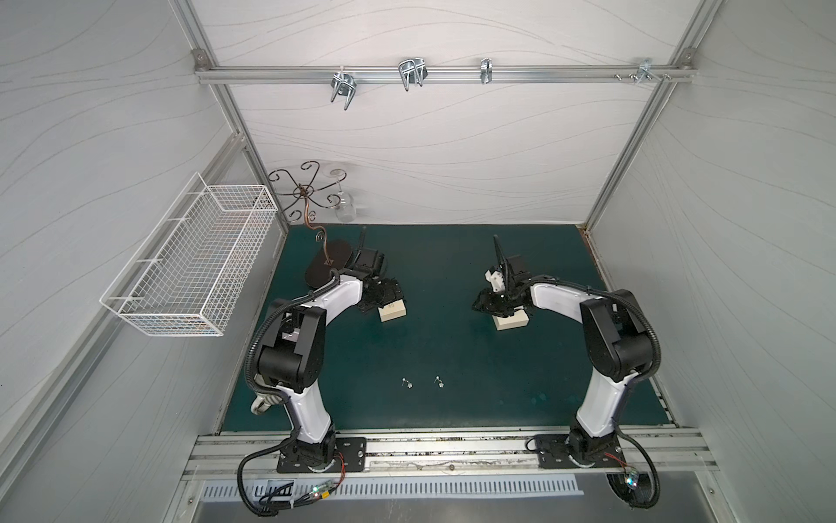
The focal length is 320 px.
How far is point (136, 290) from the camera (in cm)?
58.2
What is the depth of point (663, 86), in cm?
85.8
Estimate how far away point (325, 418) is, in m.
0.647
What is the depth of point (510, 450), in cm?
76.4
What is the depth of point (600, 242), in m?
1.231
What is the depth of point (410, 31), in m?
0.777
